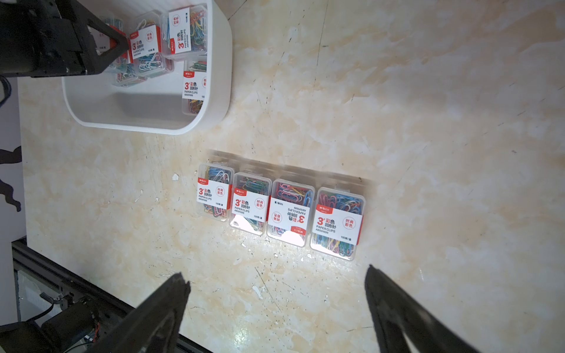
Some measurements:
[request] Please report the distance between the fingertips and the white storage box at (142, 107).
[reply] 13.5 inches.
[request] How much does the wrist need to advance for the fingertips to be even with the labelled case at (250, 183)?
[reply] 6.1 inches.
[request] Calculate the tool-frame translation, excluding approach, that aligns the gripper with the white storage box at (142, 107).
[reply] Left by 8.6 inches and up by 1.2 inches.
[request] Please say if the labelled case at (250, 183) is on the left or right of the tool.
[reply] Left.
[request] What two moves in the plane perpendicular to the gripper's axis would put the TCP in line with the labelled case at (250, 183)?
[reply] Left by 1.4 inches and down by 1.5 inches.
